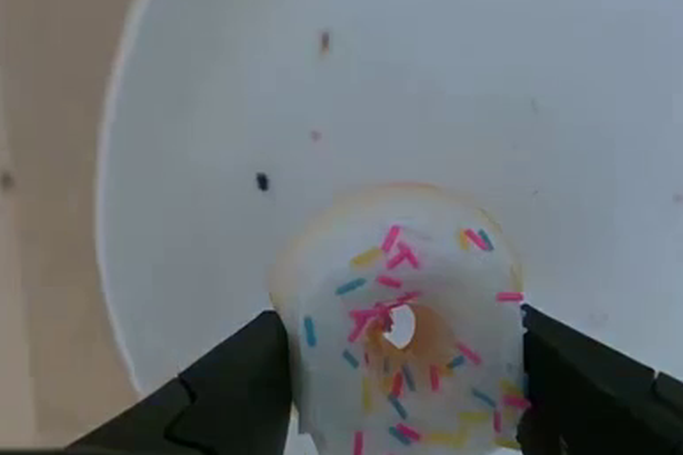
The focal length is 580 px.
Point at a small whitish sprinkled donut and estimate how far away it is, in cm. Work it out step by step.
Position in the image: (397, 273)
Edges: (290, 360), (518, 310)
Size in the image = √((518 − 290)² + (360 − 310)²) = 233 px
True size ≈ 3.6 cm
Distance = focal length × true size ÷ size in the image = 580 × 3.6 ÷ 233 = 9.0 cm
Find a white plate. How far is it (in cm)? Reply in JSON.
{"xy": [609, 62], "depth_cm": 11.5}
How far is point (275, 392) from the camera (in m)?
0.086
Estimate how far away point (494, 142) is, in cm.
11.9
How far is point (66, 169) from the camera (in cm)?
12.7
